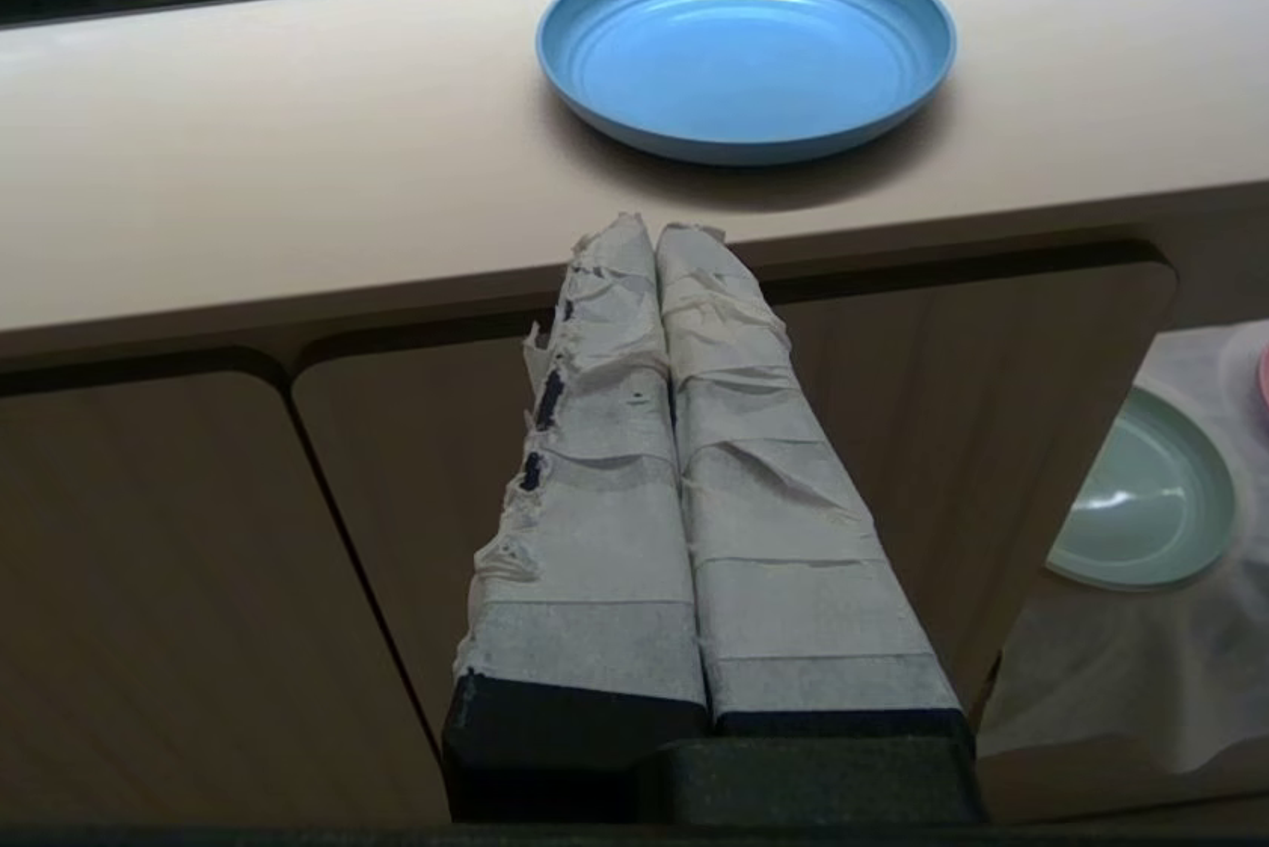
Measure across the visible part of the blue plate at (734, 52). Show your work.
Real size ≈ 19.4 cm
Edges: (539, 52), (954, 52)
Apparent size = 954 - 539 = 415 px
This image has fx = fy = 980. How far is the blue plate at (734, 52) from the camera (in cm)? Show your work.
Depth = focal length · real size / apparent size = 980 · 19.4 / 415 = 45.8 cm
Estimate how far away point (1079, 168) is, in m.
0.418
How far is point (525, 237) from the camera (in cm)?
41.1
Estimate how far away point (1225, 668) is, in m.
0.746
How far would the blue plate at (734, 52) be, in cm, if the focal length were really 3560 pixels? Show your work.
Depth = focal length · real size / apparent size = 3560 · 19.4 / 415 = 166.4 cm
